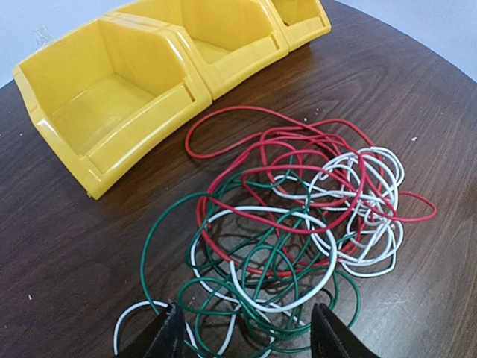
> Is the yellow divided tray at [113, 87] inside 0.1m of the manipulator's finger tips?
no
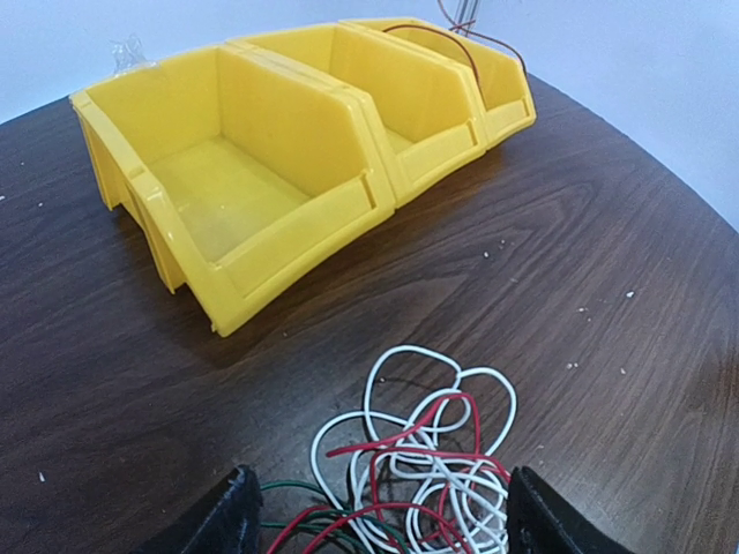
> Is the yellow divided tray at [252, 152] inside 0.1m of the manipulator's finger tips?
no
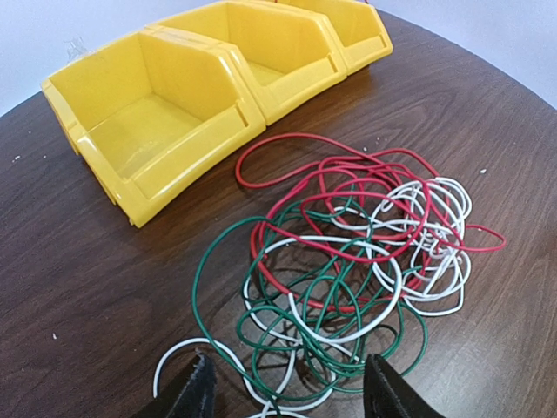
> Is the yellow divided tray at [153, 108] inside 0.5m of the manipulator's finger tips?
yes
